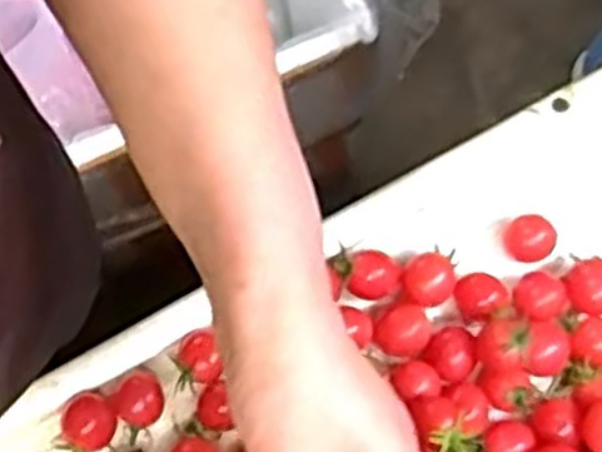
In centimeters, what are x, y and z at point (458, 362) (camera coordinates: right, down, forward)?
(8.2, 7.2, 51.7)

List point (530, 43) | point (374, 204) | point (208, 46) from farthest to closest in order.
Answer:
point (530, 43), point (374, 204), point (208, 46)

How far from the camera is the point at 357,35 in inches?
41.55

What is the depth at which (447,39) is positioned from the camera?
1561 millimetres

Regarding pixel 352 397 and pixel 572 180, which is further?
pixel 572 180

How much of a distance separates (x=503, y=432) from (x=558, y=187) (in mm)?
152

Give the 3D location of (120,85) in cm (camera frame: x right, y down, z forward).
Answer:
(-6.7, -5.2, 36.6)

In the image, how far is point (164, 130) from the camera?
1.183ft

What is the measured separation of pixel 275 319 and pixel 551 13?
4.711 feet

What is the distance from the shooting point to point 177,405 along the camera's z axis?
50.9 centimetres

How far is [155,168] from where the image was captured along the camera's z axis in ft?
1.232

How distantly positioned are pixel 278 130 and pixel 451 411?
0.189 metres

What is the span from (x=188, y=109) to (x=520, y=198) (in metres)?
0.278

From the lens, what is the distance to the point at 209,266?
37.0 cm

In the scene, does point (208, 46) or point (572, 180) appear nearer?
point (208, 46)

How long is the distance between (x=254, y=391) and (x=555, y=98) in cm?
29.5

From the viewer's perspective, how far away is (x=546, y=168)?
57.6 centimetres

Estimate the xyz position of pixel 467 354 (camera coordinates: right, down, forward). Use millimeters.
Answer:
(87, 67, 516)

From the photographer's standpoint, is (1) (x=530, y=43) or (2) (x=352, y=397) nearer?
(2) (x=352, y=397)

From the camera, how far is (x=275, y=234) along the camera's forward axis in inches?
14.52

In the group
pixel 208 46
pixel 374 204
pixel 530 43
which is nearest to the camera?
pixel 208 46

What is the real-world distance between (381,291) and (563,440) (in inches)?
4.71

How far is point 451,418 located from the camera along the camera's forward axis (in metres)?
0.483
